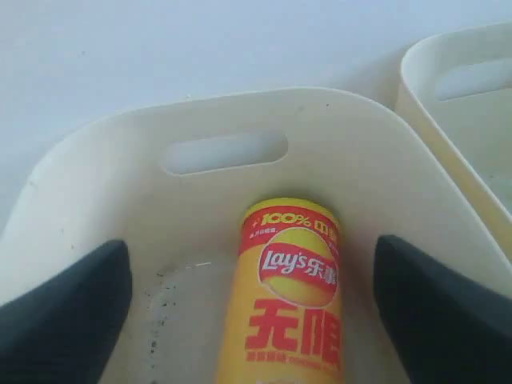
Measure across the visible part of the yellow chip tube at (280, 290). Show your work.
True size ≈ 5.7 cm
Endpoints: (232, 290), (340, 290)
Apparent size = 340 - 232 = 108 px
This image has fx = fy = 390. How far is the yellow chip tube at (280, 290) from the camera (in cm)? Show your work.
Distance from the camera = focal length × true size / apparent size = 390 × 5.7 / 108 = 20.6 cm
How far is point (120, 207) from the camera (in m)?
0.231
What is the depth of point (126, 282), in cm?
11.6
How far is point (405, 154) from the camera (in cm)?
19.2
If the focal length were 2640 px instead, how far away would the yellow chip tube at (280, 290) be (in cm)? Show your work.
Distance from the camera = focal length × true size / apparent size = 2640 × 5.7 / 108 = 139.3 cm
